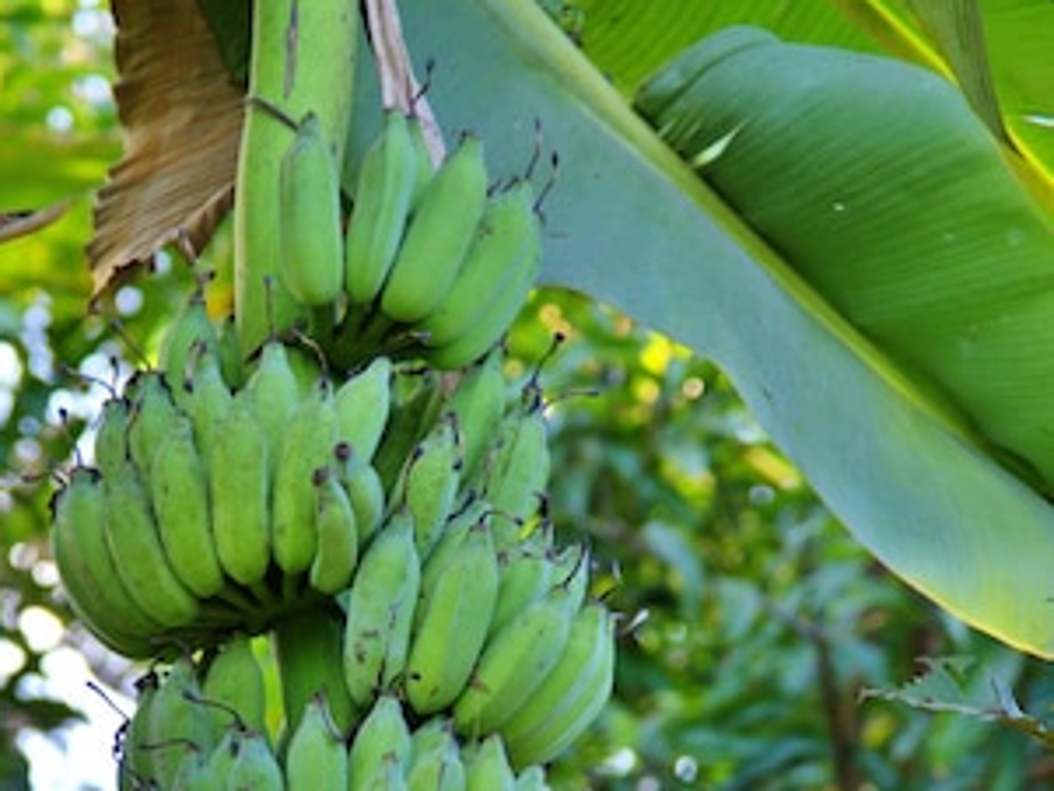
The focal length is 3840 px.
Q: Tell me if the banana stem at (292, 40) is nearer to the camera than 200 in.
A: yes
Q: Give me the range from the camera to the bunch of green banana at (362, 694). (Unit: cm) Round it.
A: That's 191 cm.
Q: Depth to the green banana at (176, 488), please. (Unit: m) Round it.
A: 1.93 m or so.
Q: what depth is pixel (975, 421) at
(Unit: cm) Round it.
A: Its depth is about 239 cm.
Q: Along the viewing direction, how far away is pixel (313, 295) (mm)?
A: 1968 mm from the camera.
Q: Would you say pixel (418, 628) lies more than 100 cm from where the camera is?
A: yes
